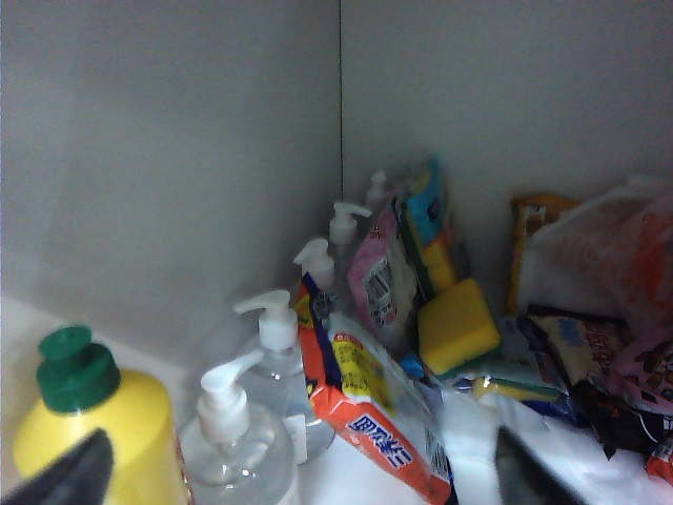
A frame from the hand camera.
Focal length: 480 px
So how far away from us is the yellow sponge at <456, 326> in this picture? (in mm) 446 mm
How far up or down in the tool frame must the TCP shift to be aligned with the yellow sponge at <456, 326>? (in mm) Down: 211 mm
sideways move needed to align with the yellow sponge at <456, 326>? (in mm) Right: 109 mm
